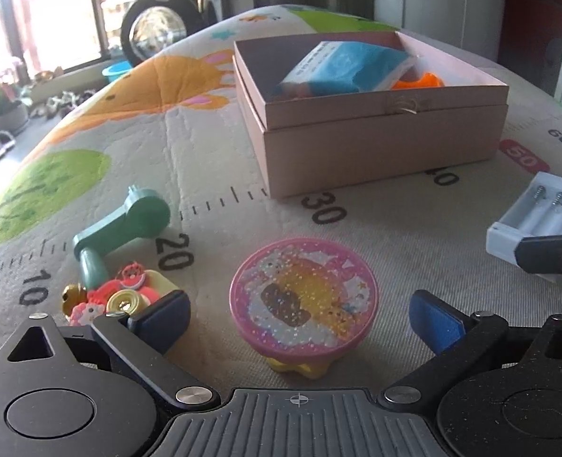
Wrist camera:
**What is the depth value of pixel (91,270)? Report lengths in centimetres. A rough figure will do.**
about 18 cm

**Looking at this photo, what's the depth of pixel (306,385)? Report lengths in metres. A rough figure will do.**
about 0.15 m

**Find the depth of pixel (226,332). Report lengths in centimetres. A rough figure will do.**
about 17 cm

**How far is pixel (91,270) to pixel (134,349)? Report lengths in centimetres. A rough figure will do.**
about 12 cm

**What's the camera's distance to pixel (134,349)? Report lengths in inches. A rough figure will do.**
about 3 in

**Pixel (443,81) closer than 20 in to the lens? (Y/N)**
Y

